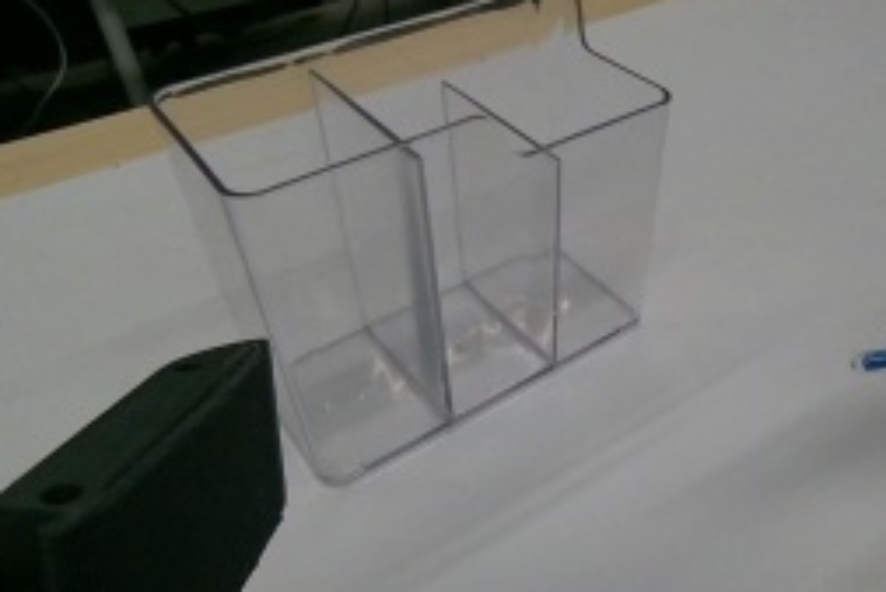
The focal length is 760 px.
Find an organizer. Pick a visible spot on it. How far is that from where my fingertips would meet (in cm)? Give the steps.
Where the fingertips would meet: at (619, 415), depth ≈ 11.2 cm
Organizer: at (418, 162), depth ≈ 16.9 cm
Ahead = object depth − fingertip depth = 16.9 − 11.2 = 5.7 cm
Right of the fingertips ≈ -3.9 cm
Down from the fingertips ≈ -5.3 cm
Straight-line distance = √(ahead² + right² + down²) = √(5.7² + (-3.9)² + (-5.3)²) = 8.7 cm
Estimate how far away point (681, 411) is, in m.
0.245
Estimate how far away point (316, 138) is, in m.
0.218
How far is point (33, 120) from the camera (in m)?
1.433
